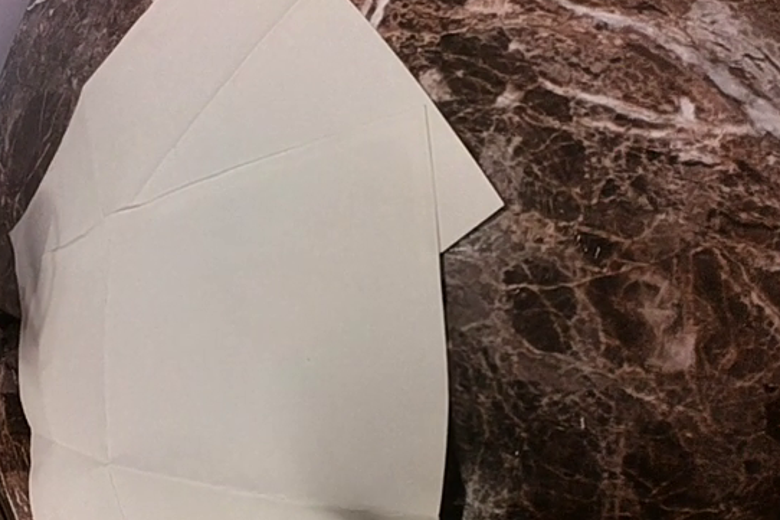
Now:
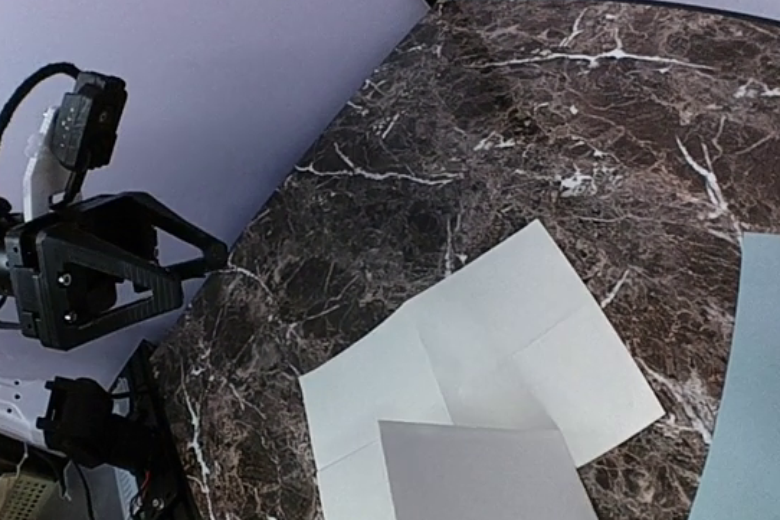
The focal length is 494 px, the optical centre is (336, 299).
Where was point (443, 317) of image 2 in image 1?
[150, 84]
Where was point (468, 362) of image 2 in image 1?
[188, 139]
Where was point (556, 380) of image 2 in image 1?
[350, 103]
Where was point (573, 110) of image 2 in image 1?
out of view
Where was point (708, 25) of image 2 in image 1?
out of view
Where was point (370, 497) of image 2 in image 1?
[111, 440]
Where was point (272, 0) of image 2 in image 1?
out of view
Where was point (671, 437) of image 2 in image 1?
[702, 160]
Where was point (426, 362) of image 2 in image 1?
[134, 170]
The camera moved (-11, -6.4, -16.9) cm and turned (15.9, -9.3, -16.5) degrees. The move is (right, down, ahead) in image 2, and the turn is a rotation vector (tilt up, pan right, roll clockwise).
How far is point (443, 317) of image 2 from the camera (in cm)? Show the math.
Same point in image 1: (150, 84)
Lens distortion: too large to triangulate
Estimated depth ≈ 38.4 cm
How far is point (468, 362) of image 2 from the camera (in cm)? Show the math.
Same point in image 1: (188, 139)
Lens distortion: too large to triangulate
Estimated depth ≈ 35.2 cm
